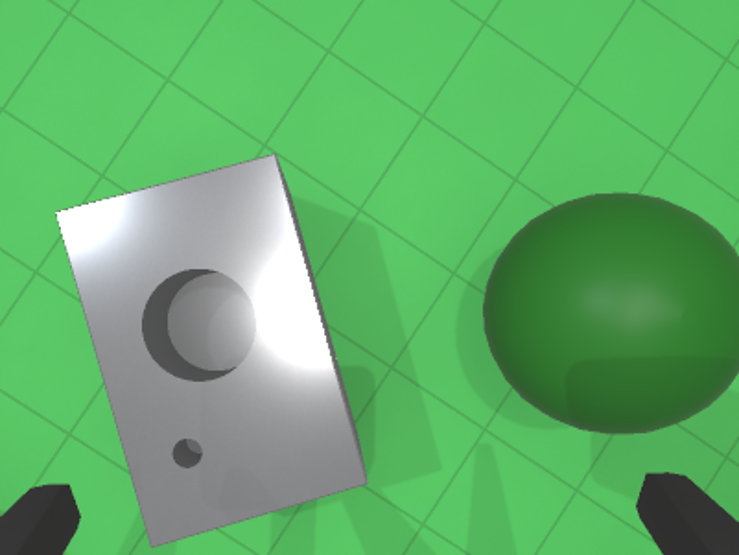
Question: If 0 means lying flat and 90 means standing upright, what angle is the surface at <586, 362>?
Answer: 38°.

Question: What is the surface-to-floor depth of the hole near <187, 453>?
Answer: 12 mm.

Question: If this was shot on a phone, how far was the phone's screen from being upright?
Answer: 85°.

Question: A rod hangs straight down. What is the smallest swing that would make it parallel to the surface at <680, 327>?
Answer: 82°.

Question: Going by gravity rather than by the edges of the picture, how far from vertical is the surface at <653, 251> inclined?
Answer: 64°.

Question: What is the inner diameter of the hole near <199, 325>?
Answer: 28 mm.

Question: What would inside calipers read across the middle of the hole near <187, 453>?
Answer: 7 mm.

